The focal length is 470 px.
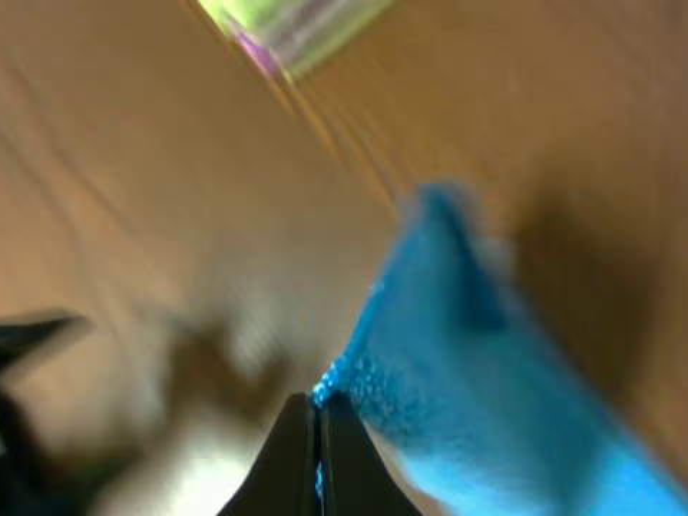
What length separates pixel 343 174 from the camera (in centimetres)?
41.3

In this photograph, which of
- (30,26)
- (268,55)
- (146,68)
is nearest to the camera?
(268,55)

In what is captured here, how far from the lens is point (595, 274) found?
350 mm

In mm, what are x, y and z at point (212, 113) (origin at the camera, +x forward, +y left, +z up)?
(460, 133, 146)

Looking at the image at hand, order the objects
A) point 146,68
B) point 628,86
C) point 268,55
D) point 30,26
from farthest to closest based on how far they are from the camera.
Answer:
point 30,26 > point 146,68 > point 268,55 > point 628,86

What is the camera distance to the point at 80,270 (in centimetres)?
45.9

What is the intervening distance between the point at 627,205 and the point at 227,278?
326mm

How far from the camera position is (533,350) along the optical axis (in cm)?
35.1

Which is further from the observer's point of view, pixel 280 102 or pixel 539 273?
pixel 280 102

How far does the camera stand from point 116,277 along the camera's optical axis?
44.7 centimetres

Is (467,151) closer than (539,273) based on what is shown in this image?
No

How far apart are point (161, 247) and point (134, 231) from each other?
3.8cm

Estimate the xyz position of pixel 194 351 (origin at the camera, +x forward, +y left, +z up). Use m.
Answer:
(0.411, 0.135, -0.085)

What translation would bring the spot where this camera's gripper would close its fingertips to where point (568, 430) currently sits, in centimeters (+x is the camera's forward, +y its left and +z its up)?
(24.4, -16.5, -8.7)

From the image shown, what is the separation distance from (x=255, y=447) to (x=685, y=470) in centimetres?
30.1

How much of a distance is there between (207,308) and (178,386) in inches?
2.88

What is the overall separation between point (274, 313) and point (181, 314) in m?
0.09

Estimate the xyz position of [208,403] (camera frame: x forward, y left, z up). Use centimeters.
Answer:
(39.7, 11.8, -12.7)

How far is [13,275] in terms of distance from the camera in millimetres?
479

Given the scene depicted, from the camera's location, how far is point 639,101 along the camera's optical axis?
0.37m

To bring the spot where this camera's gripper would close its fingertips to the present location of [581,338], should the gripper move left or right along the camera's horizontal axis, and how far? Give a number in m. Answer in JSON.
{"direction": "right", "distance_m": 0.176}

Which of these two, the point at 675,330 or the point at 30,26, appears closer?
the point at 675,330

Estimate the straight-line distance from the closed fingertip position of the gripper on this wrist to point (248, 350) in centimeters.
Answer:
31.7

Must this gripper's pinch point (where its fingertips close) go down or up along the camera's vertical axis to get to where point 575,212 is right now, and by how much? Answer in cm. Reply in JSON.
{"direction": "up", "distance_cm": 6.9}

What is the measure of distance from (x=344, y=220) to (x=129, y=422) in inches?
10.56

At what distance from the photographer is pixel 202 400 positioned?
399 mm

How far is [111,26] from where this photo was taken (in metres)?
0.52
